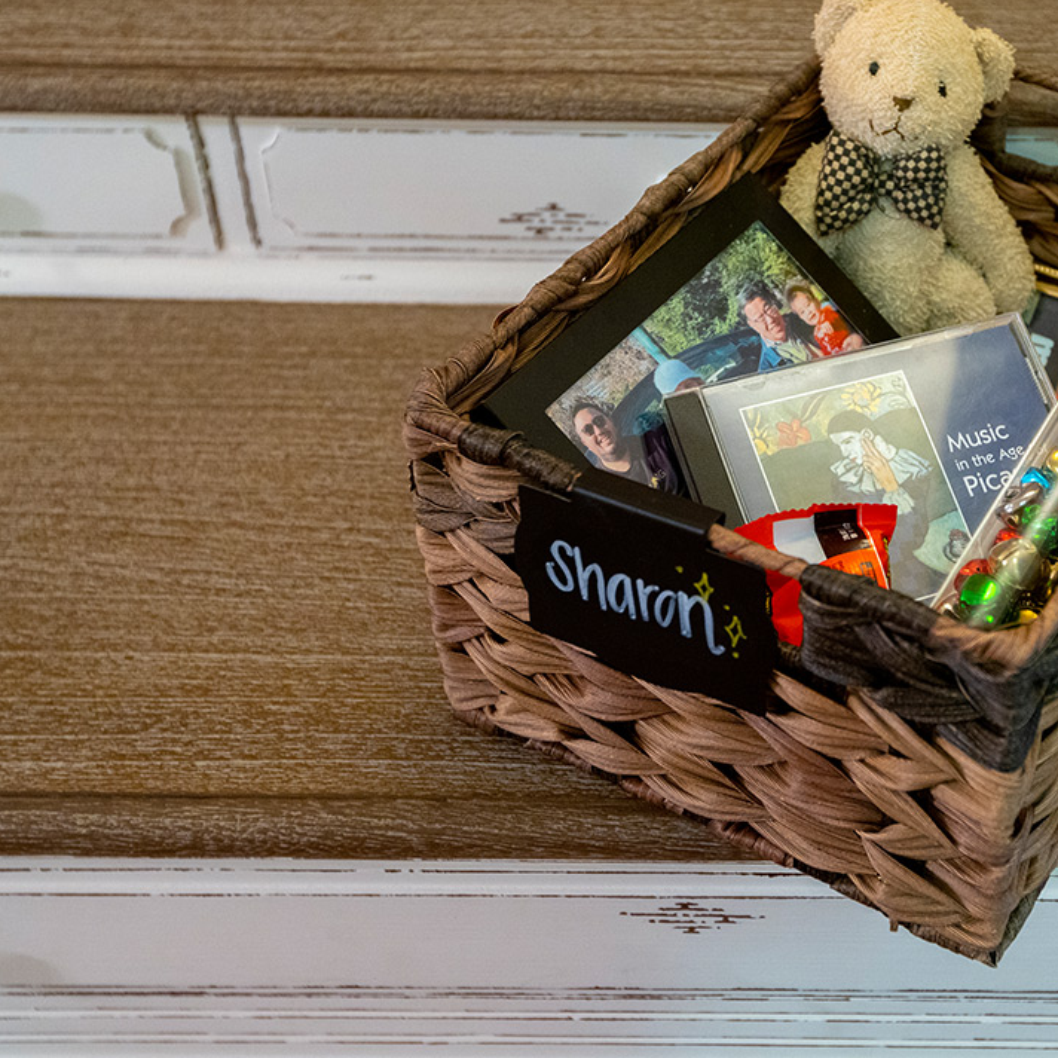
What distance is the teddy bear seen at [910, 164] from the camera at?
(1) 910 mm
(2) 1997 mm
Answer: 1
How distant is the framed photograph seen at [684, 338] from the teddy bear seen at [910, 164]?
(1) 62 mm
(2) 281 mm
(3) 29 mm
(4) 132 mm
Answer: 4
